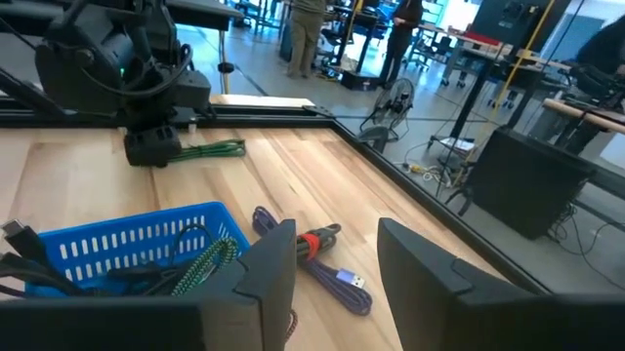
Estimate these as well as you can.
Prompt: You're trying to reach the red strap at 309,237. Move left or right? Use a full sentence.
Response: To grasp the red strap at 309,237, the jaws have to slide left.

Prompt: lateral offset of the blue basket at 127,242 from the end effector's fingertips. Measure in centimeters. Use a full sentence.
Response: Lining my fingers up with the blue basket at 127,242 takes a sideways move of 17.2 centimeters to the left.

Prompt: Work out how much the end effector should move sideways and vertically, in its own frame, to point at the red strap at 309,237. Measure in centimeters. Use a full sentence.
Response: The sideways and vertical offset from the gripper's axis to the red strap at 309,237 is 1.2 centimeters to the left and 12.0 centimeters down.

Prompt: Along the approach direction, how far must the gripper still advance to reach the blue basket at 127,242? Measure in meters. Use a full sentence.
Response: In the gripper's forward direction, the gap from the tips to the blue basket at 127,242 measures 0.143 meters.

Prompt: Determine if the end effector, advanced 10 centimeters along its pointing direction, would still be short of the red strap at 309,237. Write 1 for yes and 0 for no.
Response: 1

